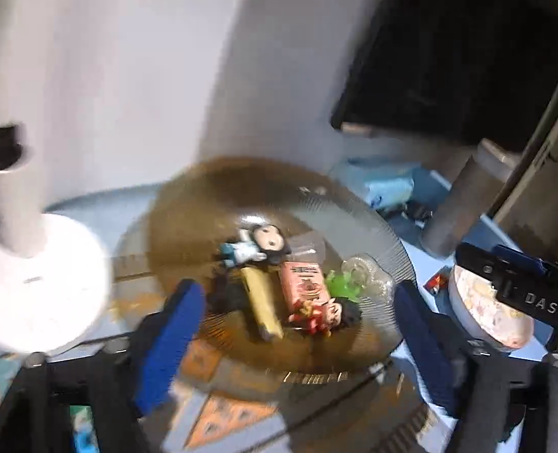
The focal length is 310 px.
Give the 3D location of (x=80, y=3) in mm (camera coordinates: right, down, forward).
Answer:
(-171, -180, 172)

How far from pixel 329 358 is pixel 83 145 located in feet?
1.030

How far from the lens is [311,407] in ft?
0.800

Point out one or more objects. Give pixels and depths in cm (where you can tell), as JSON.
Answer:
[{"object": "amber ribbed glass bowl", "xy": [365, 218]}, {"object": "mouse figurine", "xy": [260, 243], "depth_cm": 32.9}, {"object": "patterned mat", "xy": [227, 416], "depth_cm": 21.8}, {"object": "pink carton", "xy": [304, 286], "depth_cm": 31.6}, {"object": "yellow tube", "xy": [261, 304], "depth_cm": 28.7}]

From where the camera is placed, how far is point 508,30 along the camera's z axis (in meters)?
0.305

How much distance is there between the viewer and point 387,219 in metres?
0.513

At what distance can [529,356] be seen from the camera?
0.357 m

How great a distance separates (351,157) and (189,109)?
298 millimetres

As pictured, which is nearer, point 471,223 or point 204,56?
point 204,56

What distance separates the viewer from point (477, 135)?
476 millimetres

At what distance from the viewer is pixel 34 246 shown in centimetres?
22.8

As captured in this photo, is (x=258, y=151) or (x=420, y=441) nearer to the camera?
(x=420, y=441)

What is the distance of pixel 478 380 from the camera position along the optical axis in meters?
0.058

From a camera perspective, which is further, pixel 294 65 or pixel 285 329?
pixel 294 65

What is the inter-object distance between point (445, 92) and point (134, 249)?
41.8 cm

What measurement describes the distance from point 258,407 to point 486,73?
0.519 m

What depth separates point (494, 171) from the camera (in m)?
0.364

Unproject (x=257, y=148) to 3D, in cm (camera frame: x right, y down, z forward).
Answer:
(-2.9, -10.1, 40.1)
